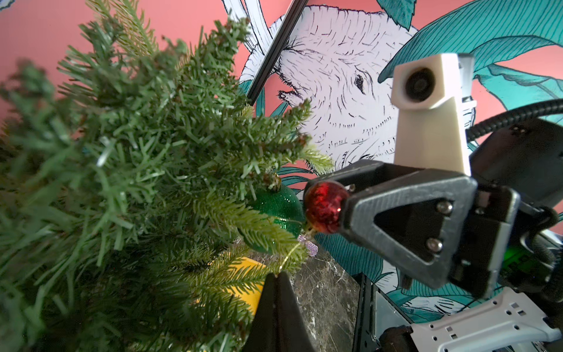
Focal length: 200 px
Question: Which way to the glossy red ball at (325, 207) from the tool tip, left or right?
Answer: right

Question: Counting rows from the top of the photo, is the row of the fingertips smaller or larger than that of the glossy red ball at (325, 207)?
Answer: larger

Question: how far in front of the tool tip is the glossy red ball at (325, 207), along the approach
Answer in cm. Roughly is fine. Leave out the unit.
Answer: 2

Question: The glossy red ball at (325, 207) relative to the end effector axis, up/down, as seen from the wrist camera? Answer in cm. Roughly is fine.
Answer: up 3

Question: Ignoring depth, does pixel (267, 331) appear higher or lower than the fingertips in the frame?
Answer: lower

